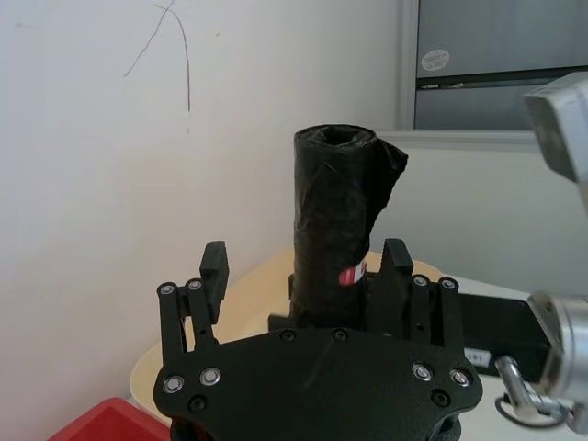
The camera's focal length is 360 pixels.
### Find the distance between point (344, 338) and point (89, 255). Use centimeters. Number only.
33.7

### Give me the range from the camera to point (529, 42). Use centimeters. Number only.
81.7

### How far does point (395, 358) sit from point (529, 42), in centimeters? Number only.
97.2

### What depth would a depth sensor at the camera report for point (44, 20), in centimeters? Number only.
28.7

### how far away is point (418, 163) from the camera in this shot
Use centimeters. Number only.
70.7

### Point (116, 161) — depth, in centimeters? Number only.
36.2

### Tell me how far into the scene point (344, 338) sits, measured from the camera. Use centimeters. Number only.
11.7

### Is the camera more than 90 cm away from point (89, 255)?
no

